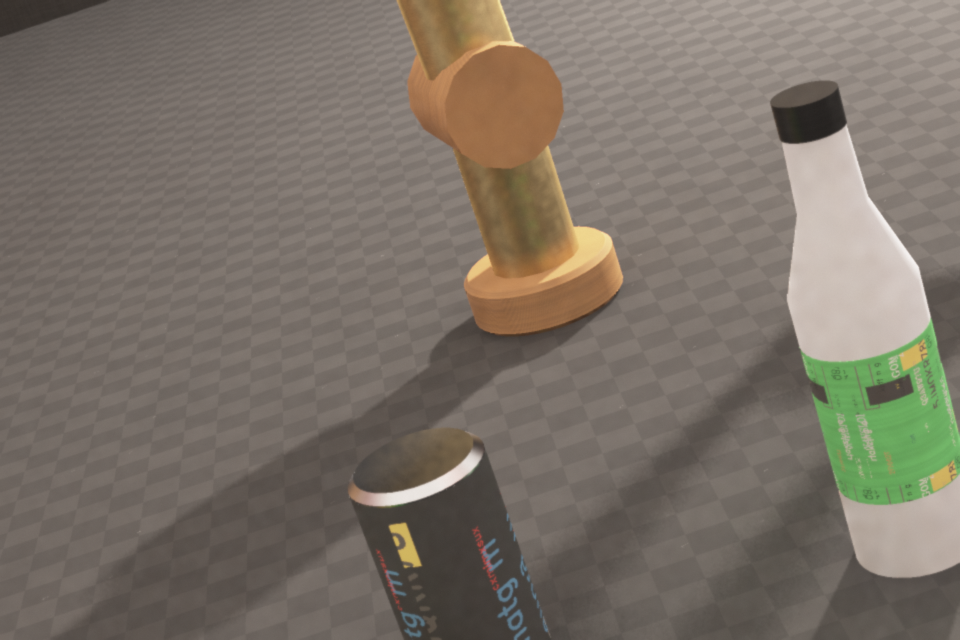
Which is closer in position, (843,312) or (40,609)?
(843,312)

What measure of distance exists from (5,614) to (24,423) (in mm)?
312

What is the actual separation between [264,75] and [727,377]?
1.243 m

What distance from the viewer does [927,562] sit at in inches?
34.47

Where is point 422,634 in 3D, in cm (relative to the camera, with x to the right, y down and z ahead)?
(-2.6, 14.5, 87.2)

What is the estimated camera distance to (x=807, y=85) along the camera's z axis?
32.72 inches

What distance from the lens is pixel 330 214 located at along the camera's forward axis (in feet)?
5.490

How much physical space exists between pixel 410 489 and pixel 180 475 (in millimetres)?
441

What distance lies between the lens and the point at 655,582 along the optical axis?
0.946m

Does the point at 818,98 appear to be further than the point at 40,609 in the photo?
No

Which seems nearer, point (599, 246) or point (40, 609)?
point (40, 609)

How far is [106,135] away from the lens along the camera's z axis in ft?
7.311

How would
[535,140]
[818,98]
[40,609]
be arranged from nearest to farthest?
[818,98] → [40,609] → [535,140]

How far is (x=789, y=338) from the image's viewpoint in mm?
1154

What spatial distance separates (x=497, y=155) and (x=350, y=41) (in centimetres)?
108.6

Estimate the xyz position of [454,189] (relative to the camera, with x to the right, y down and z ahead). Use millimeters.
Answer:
(-22, -112, 1629)

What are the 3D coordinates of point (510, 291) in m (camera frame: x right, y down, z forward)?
(0.020, -0.019, 1.273)

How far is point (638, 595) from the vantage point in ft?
3.082

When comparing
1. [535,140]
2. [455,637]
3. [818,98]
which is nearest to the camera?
[818,98]

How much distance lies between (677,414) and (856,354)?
27.8cm

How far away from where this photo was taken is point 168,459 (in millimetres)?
1281

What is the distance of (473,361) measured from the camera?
1.273 metres

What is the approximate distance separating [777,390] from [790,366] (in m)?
0.029
